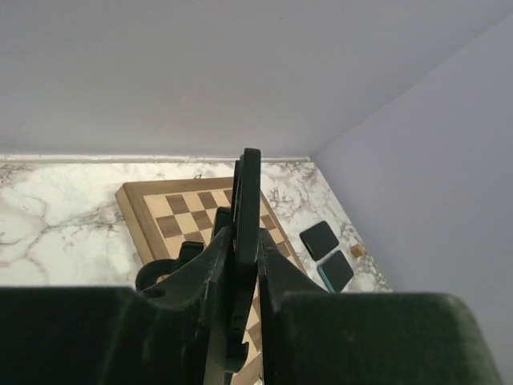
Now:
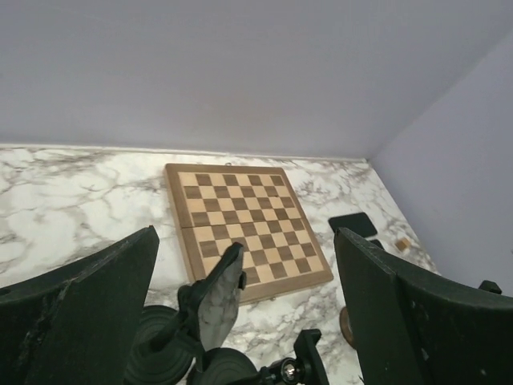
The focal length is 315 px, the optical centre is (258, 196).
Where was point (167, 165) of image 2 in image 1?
[125, 186]
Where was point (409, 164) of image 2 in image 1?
[354, 166]
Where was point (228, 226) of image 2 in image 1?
hidden
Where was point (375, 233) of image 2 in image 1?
[337, 242]
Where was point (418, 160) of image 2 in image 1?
[364, 163]
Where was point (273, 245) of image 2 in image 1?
hidden
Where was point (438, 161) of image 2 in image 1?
[384, 166]
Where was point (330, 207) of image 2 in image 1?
[297, 218]
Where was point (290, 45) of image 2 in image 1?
[310, 31]
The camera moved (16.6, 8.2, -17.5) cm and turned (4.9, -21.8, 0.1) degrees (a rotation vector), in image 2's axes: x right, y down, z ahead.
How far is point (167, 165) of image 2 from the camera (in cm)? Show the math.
Same point in image 1: (125, 186)
Lens distortion: small
With the camera's turn undone = (125, 186) rotated by (-4.9, 21.8, -0.1) degrees = (252, 213)
Shift in x = 252 - 167 = 85 px
Pixels from centre = 252 - 258 = -6 px
Depth = (focal length · move right - pixels from centre · move ahead) / shift = (315 · 16.6 - (-6) · (-17.5)) / 85 = (5229 - 105) / 85 = 5124 / 85 = 60.3 cm
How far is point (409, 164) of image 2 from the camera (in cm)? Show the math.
Same point in image 1: (354, 166)
Lens distortion: small
With the camera's turn undone = (354, 166) rotated by (-4.9, 21.8, -0.1) degrees = (510, 189)
Shift in x = 510 - 409 = 101 px
Pixels from centre = 510 - 258 = 252 px
Depth = (focal length · move right - pixels from centre · move ahead) / shift = (315 · 16.6 - 252 · (-17.5)) / 101 = (5229 - (-4410)) / 101 = 9639 / 101 = 95.4 cm
